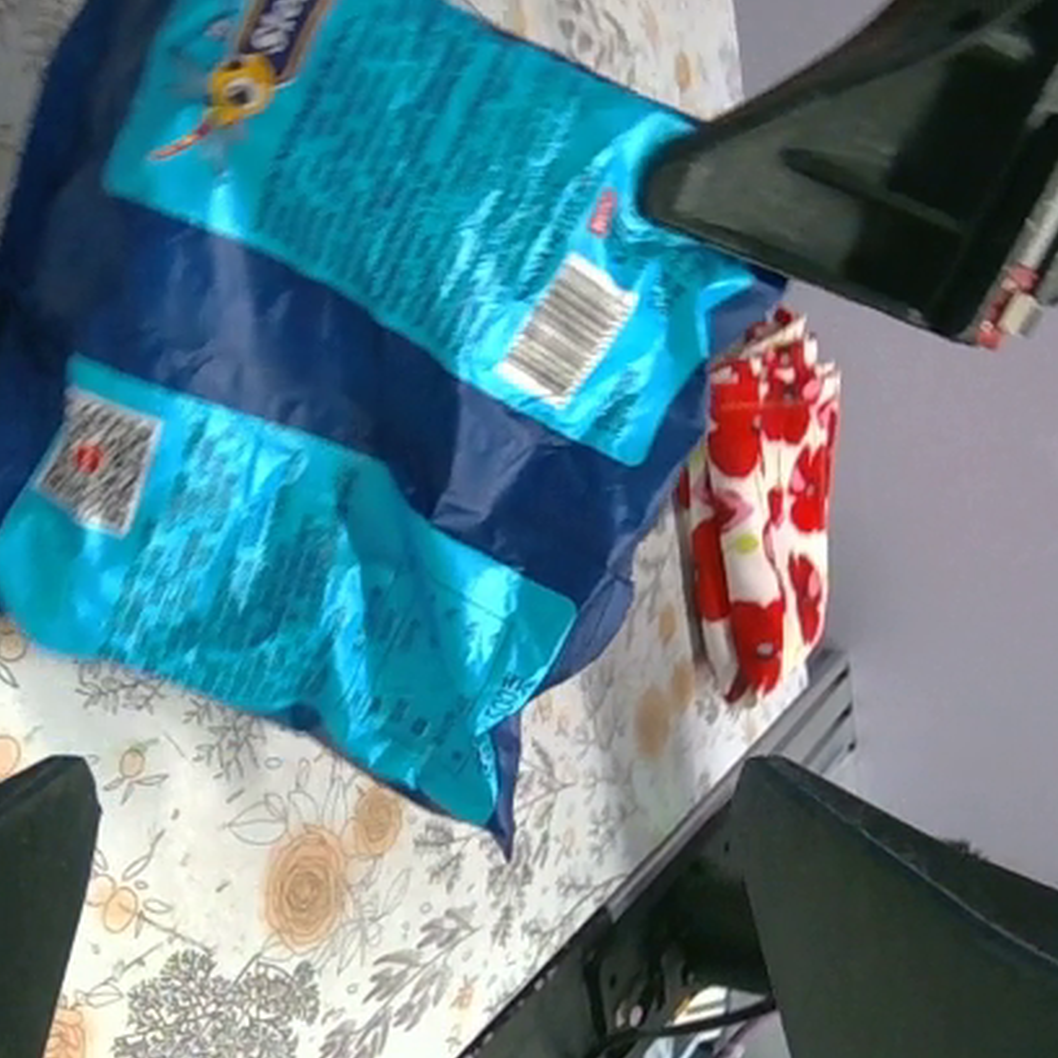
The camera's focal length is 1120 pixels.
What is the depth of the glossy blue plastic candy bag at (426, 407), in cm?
26.6
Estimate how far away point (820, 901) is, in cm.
11.8
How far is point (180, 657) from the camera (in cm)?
27.4
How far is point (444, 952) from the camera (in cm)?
44.3
